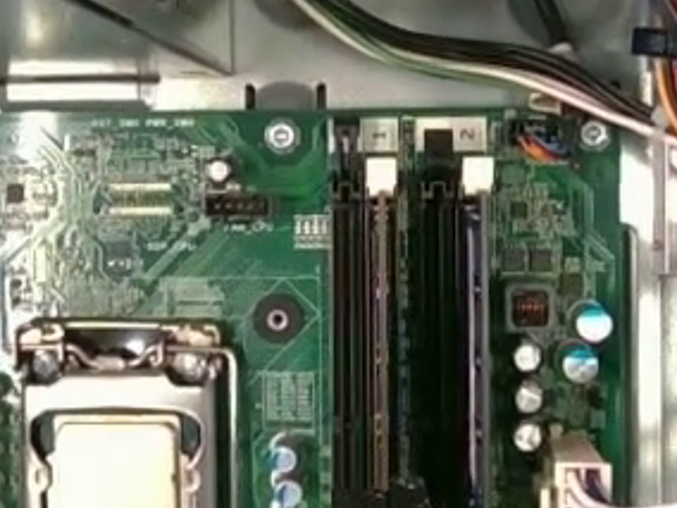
Determine whether the processor at (117, 485) is positioned at a distance of less than 0.5 m from the camera. -> yes
Tell me the distance from the viewpoint to the surface at (351, 261). Answer in a sentence. -> The camera is separated from the surface at (351, 261) by 0.220 m.
Report the depth value at the surface at (392, 320). Answer in a sentence. -> The estimated depth of the surface at (392, 320) from the camera is 0.220 m.
Can you tell how far the surface at (103, 113) is from the camera? Answer in a sentence. -> The camera's distance to the surface at (103, 113) comes out to 0.224 m.
how far away is the surface at (392, 320) from the processor at (117, 485)
Answer in a sentence. -> The surface at (392, 320) lies at a distance from the processor at (117, 485) of about 0.075 m.
How far does the surface at (539, 201) lie from the point of view of this shot? Answer in a sentence. -> From the look of it, the surface at (539, 201) is 0.220 m from the camera.
